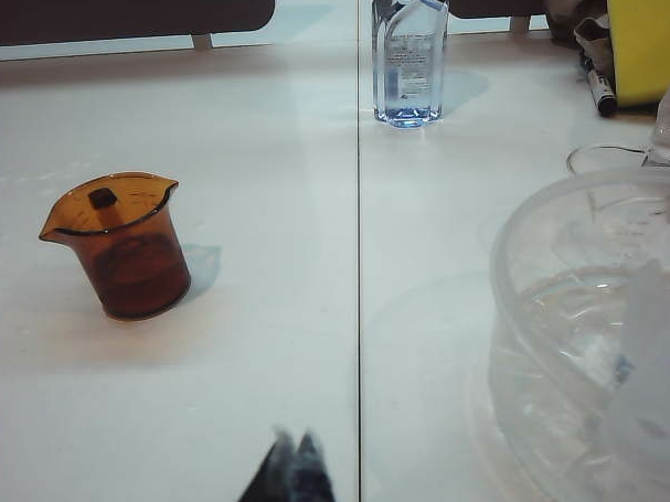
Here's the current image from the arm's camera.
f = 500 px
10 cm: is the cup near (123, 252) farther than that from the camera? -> Yes.
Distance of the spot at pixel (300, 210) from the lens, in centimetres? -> Roughly 35.3 cm.
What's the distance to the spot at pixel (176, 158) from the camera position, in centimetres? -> Roughly 42.5 cm.
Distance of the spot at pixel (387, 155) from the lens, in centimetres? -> Roughly 40.6 cm.
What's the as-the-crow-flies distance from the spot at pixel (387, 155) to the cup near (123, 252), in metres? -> Roughly 0.226 m.
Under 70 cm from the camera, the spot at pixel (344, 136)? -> Yes.
